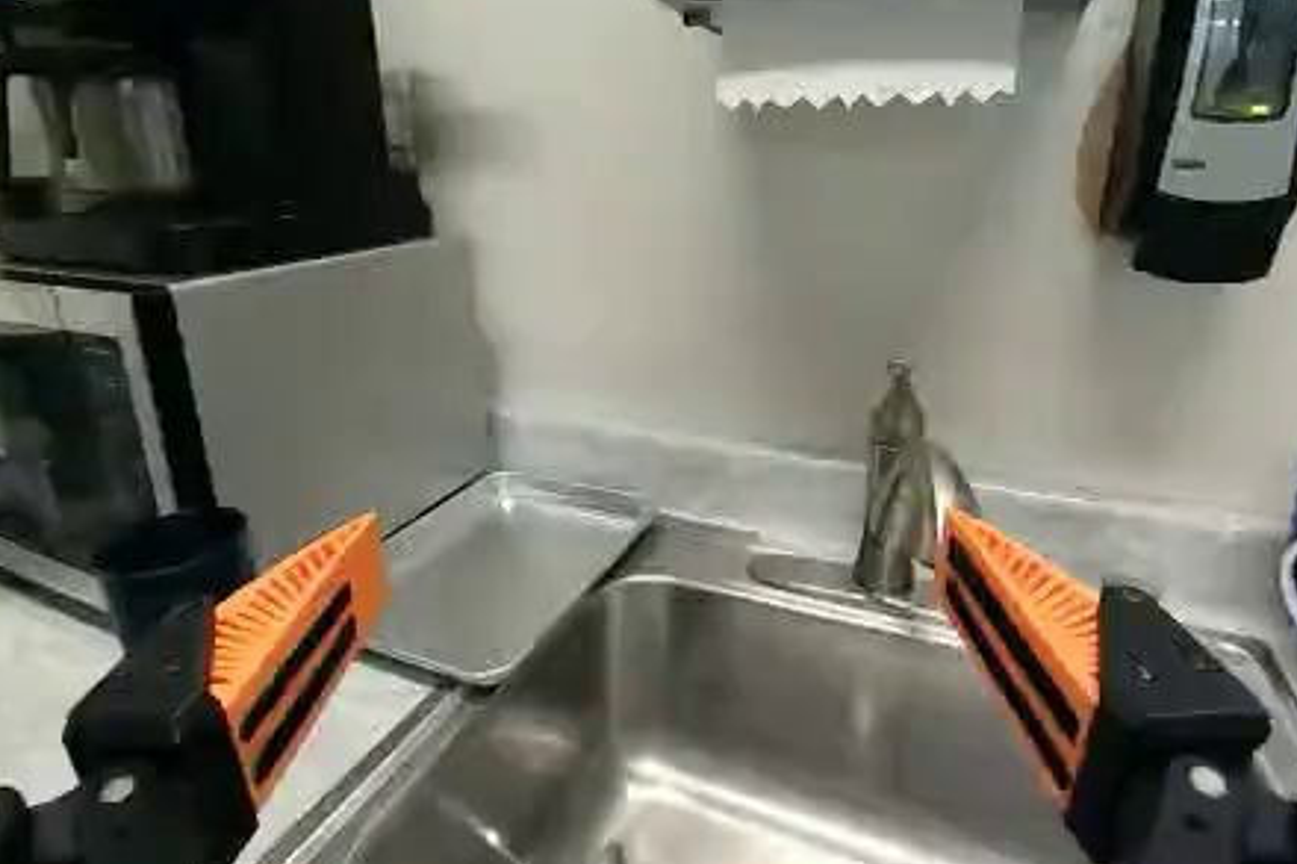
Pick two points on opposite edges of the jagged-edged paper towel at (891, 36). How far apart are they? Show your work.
True size ≈ 19.9 cm
Opposite edges: (721, 43), (1019, 32)
Apparent size = √((1019 − 721)² + (43 − 32)²) = 298 px
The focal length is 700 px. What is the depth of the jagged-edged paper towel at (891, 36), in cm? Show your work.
Depth = focal length × true size / apparent size = 700 × 19.9 / 298 = 46.7 cm
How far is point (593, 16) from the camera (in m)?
0.739
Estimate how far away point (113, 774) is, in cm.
10.2
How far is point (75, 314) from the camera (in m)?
0.505
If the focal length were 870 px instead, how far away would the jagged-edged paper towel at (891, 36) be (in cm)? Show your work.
Depth = focal length × true size / apparent size = 870 × 19.9 / 298 = 58.1 cm
